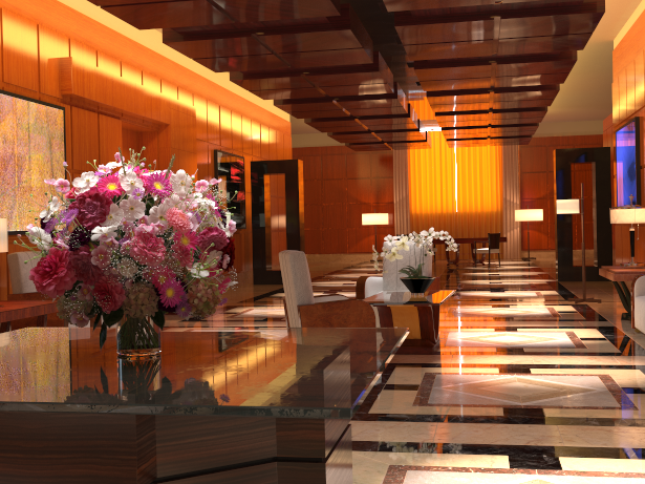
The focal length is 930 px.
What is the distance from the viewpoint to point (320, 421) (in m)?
2.59

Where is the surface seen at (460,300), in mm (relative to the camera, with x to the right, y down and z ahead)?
(2035, 865, 13832)

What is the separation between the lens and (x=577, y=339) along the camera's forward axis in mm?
9053

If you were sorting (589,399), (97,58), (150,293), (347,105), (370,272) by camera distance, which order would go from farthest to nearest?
1. (370,272)
2. (347,105)
3. (97,58)
4. (589,399)
5. (150,293)

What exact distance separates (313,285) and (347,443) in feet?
50.1

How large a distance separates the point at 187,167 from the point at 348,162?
15.7 metres

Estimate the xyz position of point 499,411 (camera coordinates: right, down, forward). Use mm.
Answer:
(1069, 1021, 5690)

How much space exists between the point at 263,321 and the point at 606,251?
8.72 meters

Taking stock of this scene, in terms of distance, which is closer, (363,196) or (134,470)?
(134,470)

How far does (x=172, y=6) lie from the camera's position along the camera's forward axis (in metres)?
8.84

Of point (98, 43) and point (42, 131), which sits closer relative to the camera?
point (42, 131)

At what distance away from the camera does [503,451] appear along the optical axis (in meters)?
4.68

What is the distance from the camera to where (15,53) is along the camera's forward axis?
375 inches

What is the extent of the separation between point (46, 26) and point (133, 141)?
12.0ft

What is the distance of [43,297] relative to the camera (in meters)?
8.54

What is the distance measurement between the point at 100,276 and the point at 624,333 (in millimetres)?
7754

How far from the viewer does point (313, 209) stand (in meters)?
30.3

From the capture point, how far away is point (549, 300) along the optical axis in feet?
44.4

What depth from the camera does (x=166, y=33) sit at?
34.5ft

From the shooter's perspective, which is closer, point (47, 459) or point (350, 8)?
point (47, 459)

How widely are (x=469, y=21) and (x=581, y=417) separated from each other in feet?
18.4

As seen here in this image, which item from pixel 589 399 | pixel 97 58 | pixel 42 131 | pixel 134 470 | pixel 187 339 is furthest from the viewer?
pixel 97 58

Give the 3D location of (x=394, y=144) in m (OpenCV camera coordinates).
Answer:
(1.91, -2.59, 24.81)
